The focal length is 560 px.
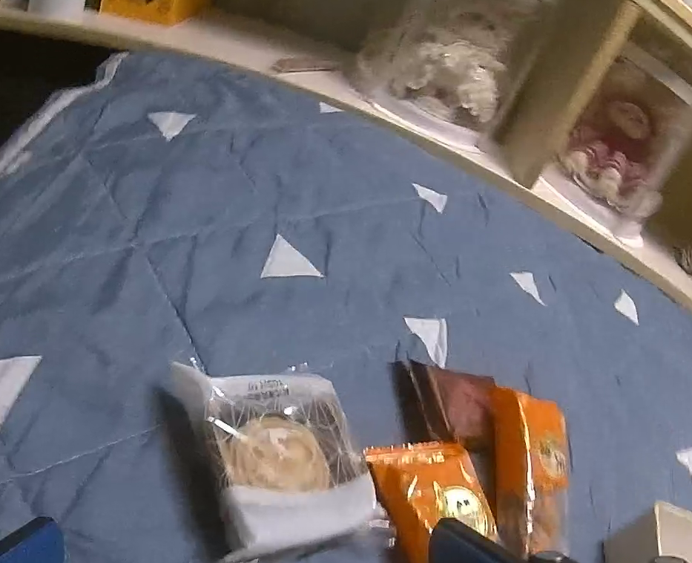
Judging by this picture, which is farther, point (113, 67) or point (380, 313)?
point (113, 67)

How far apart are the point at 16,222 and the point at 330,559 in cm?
24.7

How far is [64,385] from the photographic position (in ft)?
0.71

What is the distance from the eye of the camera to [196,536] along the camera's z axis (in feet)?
0.66

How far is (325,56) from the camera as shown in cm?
69.0

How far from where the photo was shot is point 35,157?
324 mm

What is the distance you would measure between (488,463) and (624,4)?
0.47 m

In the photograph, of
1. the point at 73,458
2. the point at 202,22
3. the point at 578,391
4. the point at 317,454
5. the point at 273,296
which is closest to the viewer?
the point at 73,458

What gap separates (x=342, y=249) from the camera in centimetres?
37.5

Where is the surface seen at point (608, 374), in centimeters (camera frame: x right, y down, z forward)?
(23.3, 7.0, 44.5)

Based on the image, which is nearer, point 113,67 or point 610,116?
point 113,67

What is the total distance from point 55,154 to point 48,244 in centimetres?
9.8

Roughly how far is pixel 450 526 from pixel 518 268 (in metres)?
0.38

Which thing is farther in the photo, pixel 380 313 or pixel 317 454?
pixel 380 313

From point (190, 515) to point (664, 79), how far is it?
25.23 inches

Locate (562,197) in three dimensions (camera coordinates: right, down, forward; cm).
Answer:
(26.8, -11.1, 64.5)

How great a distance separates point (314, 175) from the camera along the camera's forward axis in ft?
1.40

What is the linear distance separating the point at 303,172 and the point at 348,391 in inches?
7.64

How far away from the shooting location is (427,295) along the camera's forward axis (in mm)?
386

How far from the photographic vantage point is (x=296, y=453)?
0.739ft

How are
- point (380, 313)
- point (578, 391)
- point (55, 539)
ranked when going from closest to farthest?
point (55, 539) → point (380, 313) → point (578, 391)

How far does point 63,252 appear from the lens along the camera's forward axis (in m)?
0.27

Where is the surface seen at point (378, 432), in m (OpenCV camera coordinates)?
(0.018, 0.079, 0.288)
